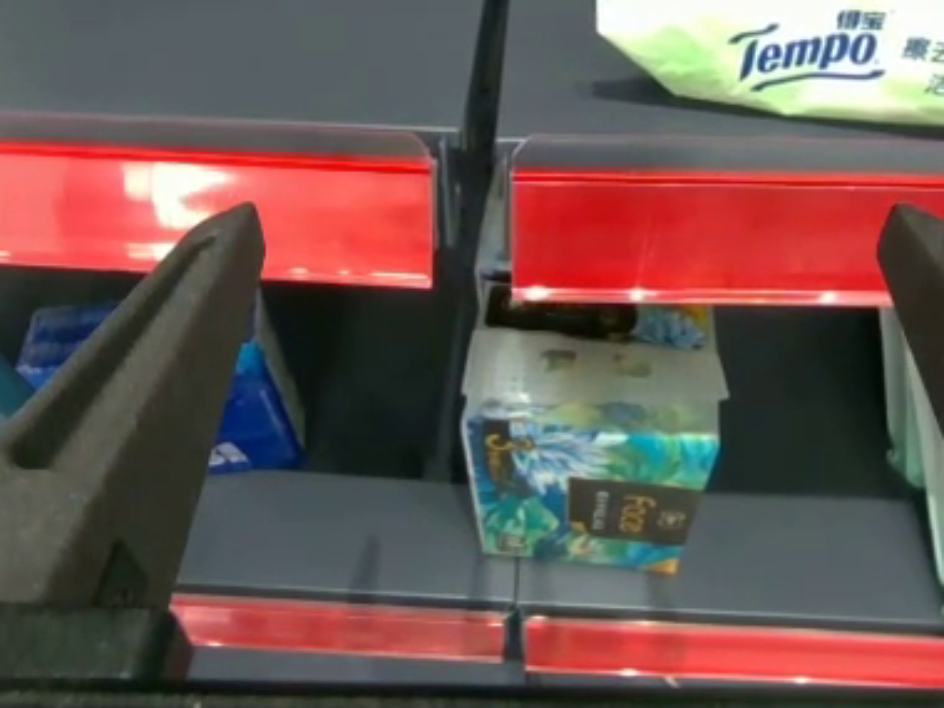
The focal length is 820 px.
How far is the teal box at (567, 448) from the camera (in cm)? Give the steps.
Physical span ≈ 13.5 cm
Edges: (462, 438), (714, 464)
Span in pixels = √((714 - 462)² + (464 - 438)²) = 253 px
Distance = focal length × physical span / span in pixels = 820 × 13.5 / 253 = 43.8 cm
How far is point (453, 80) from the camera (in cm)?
25.2
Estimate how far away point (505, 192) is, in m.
0.238
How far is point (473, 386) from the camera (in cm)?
43.1
